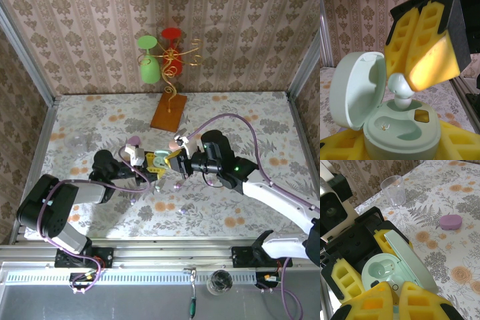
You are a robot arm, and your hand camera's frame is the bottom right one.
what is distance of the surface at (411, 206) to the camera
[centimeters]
Estimated at 48.9 centimeters.
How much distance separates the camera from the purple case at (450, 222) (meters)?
About 0.364 meters.
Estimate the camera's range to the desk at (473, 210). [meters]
The depth is 0.399 meters.
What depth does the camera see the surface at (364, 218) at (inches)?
Looks like 6.4 inches.
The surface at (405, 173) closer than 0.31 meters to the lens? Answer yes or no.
No
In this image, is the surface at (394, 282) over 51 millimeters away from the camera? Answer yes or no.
Yes
